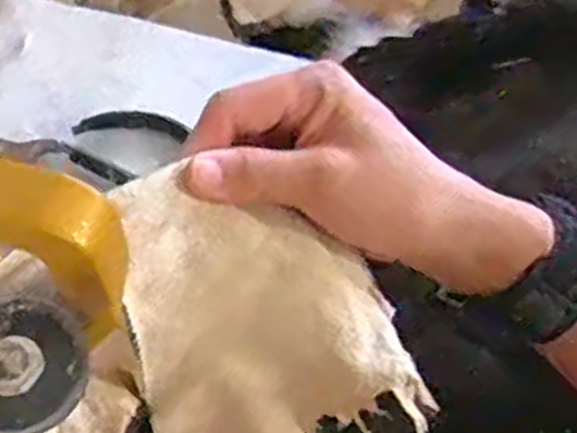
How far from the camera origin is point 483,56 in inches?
27.98

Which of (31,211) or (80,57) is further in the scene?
(80,57)

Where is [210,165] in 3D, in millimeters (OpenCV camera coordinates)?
(-32, -20, 347)

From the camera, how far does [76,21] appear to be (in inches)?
23.14

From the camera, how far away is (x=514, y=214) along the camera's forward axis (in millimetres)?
393

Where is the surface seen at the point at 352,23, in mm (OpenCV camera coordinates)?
(69, -214, 996)

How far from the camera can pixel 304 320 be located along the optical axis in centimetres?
35.8

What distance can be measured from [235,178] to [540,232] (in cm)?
14.2

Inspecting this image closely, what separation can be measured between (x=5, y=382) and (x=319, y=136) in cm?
16.3

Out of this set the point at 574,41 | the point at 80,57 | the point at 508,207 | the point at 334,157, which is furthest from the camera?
the point at 574,41

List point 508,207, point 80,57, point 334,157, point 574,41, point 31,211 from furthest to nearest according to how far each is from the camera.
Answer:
point 574,41 → point 80,57 → point 508,207 → point 334,157 → point 31,211

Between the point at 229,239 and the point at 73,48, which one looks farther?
the point at 73,48

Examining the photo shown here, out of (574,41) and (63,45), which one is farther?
(574,41)

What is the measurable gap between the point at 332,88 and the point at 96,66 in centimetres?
25.0

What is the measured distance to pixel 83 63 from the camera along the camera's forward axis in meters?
0.567

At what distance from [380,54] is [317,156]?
41.5 cm

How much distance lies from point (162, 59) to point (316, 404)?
0.949 feet

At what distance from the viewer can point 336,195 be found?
364 millimetres

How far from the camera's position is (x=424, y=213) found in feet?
1.232

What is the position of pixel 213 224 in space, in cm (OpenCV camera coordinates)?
(-3.1, 0.4, 35.3)

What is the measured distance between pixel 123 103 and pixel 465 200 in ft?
0.819

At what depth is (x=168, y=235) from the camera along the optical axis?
0.340 m

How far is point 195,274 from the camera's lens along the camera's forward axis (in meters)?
0.346
